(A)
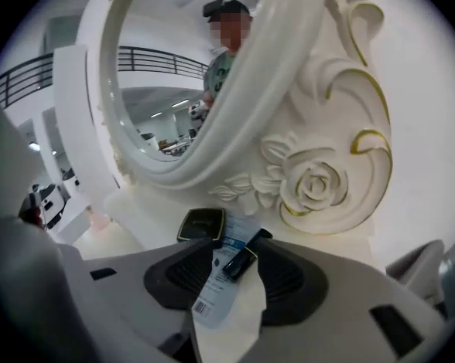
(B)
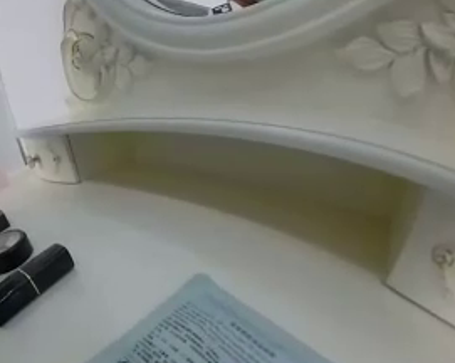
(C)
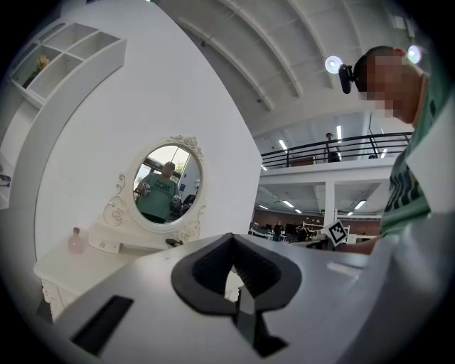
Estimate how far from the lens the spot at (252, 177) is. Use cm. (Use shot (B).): Estimated at 32.2 centimetres.
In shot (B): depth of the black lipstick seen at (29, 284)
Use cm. About 13.1 centimetres from the camera.
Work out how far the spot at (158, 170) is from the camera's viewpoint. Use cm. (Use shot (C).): Close to 65.8 centimetres.
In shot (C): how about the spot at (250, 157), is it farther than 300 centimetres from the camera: nope
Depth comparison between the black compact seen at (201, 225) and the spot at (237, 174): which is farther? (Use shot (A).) Looks like the black compact seen at (201, 225).
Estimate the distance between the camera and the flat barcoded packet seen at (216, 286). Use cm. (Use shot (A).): I'd say 10.7 centimetres.
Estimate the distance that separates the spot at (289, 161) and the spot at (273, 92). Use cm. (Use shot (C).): Looks like 341.5 centimetres.
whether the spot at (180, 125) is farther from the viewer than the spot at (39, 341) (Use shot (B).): yep
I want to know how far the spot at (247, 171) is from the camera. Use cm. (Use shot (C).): About 130.7 centimetres from the camera.
